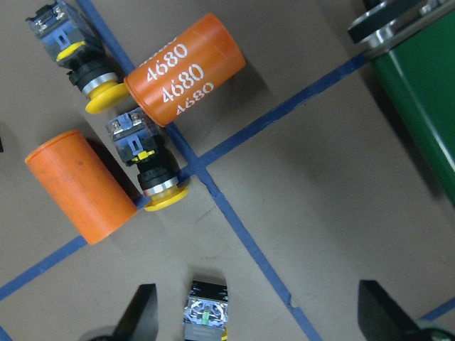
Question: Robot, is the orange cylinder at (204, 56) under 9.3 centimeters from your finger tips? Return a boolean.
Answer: False

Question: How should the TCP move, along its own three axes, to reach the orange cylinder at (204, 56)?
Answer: Left: 3.1 centimeters; up: 12.9 centimeters; forward: 8.4 centimeters

